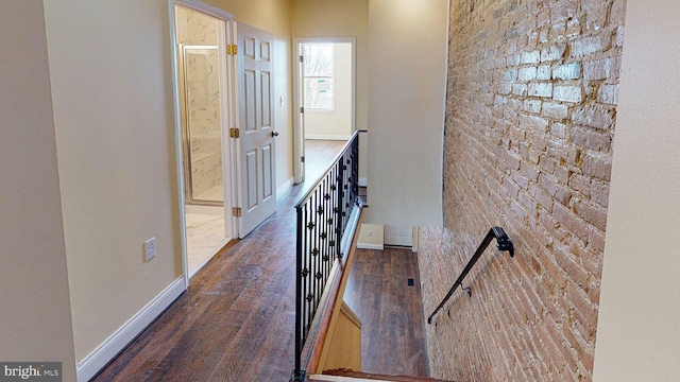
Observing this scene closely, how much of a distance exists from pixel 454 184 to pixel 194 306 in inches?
86.6

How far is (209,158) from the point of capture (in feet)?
18.8

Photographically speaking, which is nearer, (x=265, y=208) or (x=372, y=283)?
(x=265, y=208)

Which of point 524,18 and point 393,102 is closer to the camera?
point 524,18

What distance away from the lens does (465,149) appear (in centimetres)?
340

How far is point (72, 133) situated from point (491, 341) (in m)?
2.21

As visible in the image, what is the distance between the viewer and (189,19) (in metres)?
5.46

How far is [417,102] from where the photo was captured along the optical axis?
4723 millimetres

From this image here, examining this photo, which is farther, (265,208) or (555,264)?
(265,208)

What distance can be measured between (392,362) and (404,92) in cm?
271

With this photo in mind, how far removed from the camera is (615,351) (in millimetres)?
1037

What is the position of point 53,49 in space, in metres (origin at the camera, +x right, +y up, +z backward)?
(-1.27, 0.63, -2.17)

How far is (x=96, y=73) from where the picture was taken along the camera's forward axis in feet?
8.13

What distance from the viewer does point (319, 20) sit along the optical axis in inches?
250

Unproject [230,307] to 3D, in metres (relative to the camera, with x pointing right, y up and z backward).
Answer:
(-0.74, -0.78, -3.28)

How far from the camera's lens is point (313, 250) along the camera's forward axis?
290cm

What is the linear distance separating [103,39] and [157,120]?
0.67 metres

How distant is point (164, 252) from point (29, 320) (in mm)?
2481

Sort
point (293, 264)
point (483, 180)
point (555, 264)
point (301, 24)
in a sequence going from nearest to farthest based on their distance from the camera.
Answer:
point (555, 264)
point (483, 180)
point (293, 264)
point (301, 24)

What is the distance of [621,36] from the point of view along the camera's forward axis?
1170 mm

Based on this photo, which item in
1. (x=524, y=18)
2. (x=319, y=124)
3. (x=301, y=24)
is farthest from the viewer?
(x=319, y=124)

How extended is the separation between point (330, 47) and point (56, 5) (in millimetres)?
10290

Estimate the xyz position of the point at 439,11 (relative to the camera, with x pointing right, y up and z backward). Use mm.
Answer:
(924, 1675, -4527)
